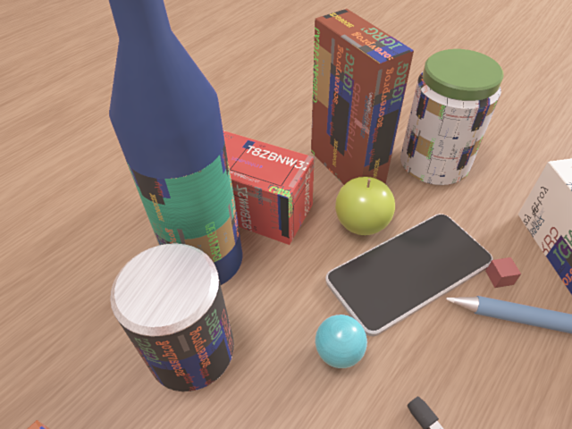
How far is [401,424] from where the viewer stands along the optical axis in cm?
34.5

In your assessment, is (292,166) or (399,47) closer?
(399,47)

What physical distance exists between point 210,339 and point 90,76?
0.53 m

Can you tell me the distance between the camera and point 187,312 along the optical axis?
290mm

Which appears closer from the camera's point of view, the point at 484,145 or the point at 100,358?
the point at 100,358

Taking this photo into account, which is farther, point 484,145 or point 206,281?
point 484,145

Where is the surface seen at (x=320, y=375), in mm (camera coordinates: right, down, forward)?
(29, 135, 372)

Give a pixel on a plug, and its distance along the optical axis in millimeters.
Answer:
[424, 414], 339 millimeters

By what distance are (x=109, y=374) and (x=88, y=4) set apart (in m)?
0.75

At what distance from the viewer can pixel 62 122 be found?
0.61m

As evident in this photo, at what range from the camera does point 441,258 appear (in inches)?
17.22

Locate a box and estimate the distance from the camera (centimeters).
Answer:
[357,96], 42.1 centimeters

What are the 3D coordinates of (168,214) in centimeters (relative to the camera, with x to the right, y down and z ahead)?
(-9.1, 0.0, 34.5)

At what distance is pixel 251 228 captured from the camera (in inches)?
18.50

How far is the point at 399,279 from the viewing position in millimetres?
423

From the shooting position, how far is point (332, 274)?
428 millimetres

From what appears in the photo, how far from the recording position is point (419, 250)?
0.44 m

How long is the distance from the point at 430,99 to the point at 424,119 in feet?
0.08

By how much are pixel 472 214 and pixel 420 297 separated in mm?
133
